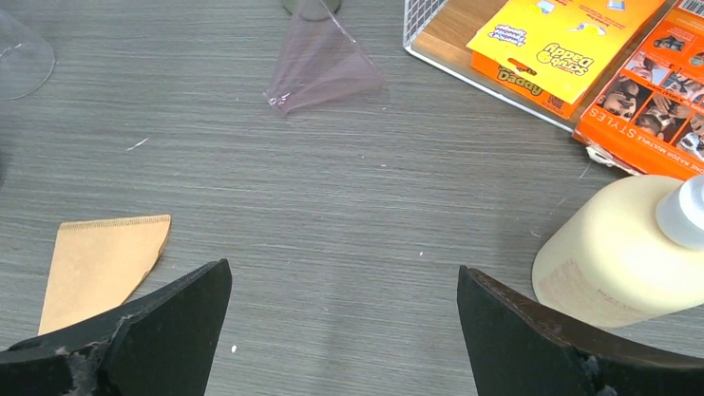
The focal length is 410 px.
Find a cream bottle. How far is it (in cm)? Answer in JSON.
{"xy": [638, 260], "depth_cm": 21.1}
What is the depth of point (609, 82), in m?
0.34
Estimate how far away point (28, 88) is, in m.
0.47
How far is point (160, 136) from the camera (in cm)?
42.4
